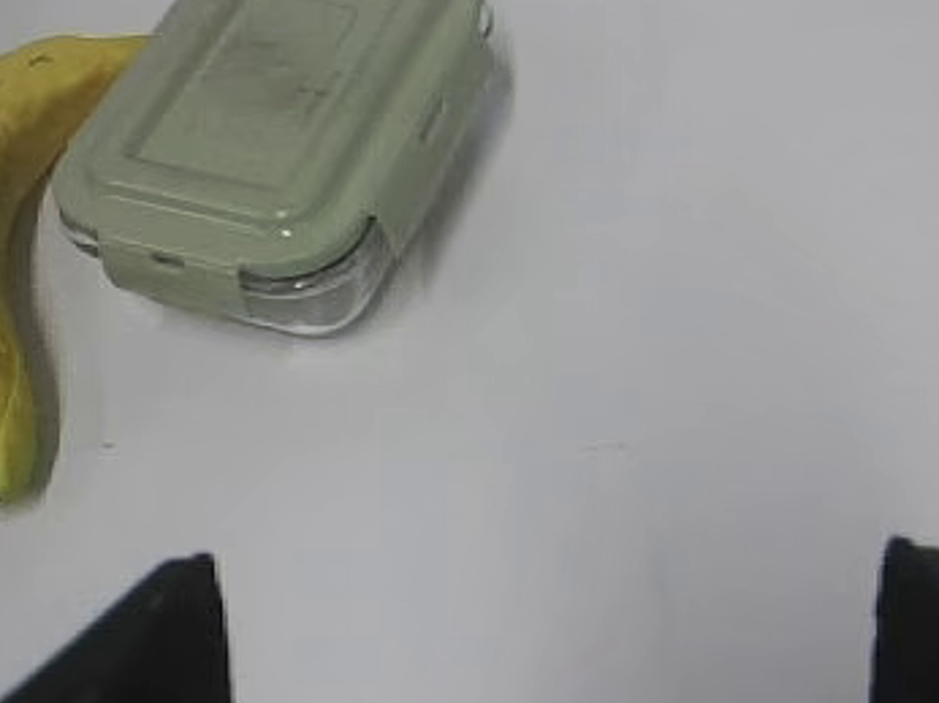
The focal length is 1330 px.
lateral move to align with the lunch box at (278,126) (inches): 2.9 left
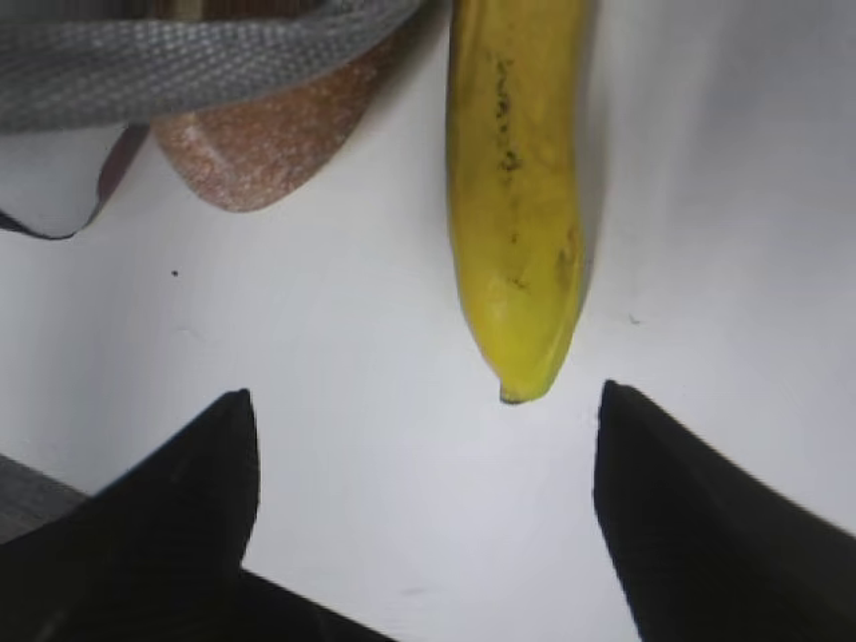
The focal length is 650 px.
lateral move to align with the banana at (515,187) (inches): 1.1 right
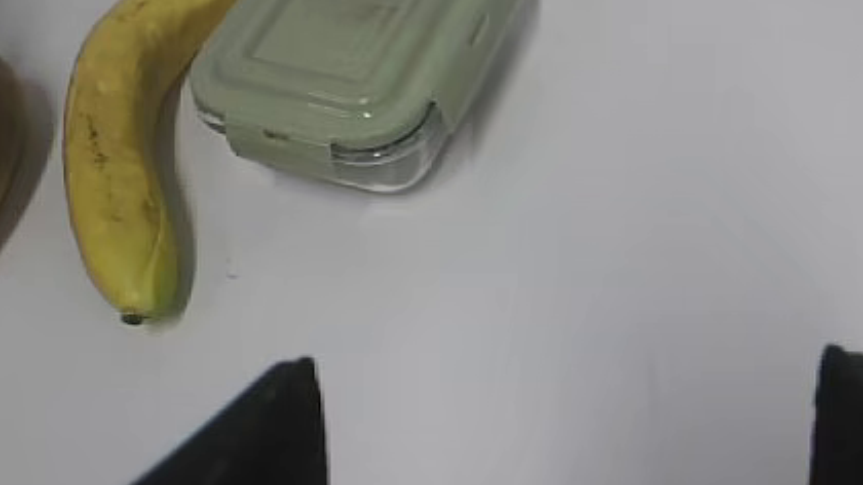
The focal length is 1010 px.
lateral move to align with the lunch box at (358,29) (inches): 3.0 left
